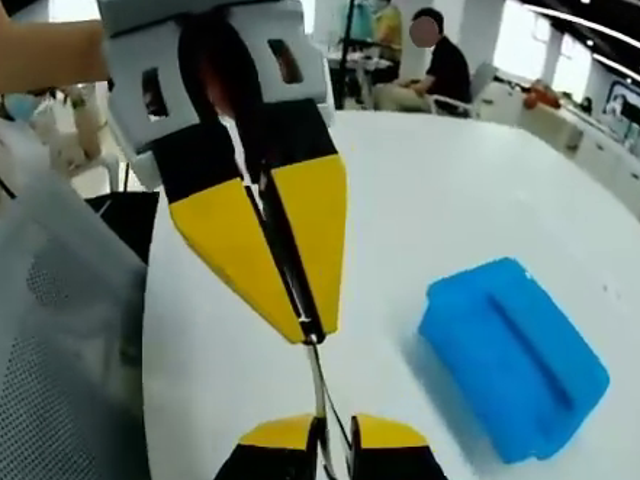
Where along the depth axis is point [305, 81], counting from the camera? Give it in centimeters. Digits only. 8.8
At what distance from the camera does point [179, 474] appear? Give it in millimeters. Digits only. 150
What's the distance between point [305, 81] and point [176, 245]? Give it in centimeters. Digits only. 29.5
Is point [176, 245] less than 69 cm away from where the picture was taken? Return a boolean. True
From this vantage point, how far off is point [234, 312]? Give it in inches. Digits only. 10.4
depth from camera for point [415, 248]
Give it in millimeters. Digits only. 347
